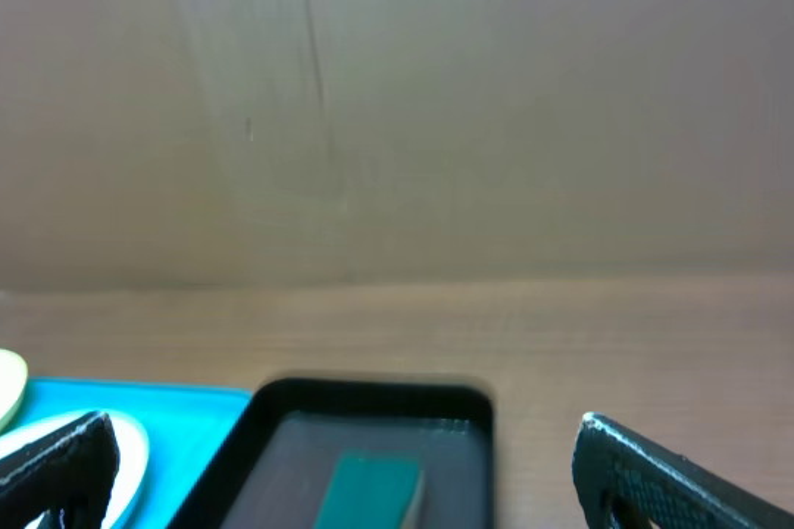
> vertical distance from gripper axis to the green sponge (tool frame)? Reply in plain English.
It's 173 millimetres down.
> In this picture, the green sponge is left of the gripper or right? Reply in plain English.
From what I can see, right.
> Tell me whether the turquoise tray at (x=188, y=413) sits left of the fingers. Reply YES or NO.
YES
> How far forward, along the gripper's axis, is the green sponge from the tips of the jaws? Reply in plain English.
The green sponge: 132 millimetres.
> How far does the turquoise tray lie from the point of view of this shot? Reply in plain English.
438 millimetres.
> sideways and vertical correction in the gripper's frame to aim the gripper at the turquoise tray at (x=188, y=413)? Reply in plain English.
It's 144 millimetres left and 237 millimetres down.
